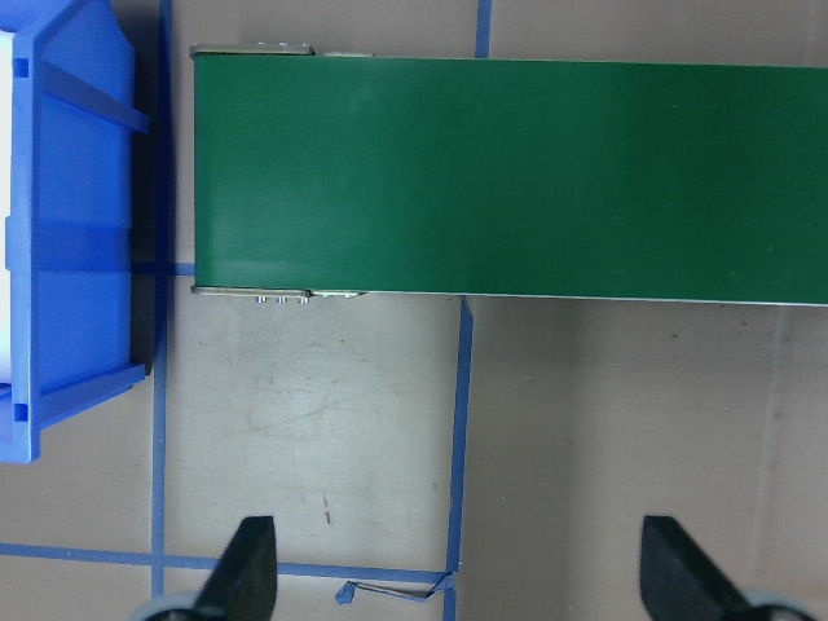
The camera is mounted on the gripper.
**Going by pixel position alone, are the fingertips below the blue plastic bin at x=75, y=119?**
Yes.

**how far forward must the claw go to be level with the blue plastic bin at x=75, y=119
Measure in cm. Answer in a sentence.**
Counting only the direction the gripper points, the blue plastic bin at x=75, y=119 is ahead of the jaw tips by 23 centimetres.

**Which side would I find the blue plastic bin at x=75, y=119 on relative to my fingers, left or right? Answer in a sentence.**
Relative to my fingers, the blue plastic bin at x=75, y=119 is on my left.

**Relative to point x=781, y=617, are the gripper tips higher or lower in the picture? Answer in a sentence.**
The gripper tips are higher in the picture.

